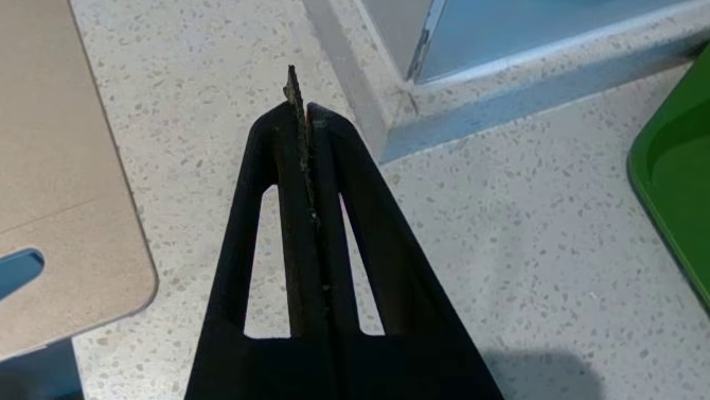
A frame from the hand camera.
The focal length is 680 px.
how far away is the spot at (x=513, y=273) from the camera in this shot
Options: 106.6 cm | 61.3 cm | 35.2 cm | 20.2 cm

35.2 cm

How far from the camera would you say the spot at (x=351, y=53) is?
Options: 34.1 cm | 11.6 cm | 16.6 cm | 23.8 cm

34.1 cm

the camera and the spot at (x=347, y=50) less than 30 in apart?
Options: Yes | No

Yes

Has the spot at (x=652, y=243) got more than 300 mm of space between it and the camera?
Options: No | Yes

Yes

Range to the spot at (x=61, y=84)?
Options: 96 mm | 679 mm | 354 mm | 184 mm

354 mm

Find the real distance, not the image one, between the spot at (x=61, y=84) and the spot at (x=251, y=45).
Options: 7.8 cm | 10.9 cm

10.9 cm

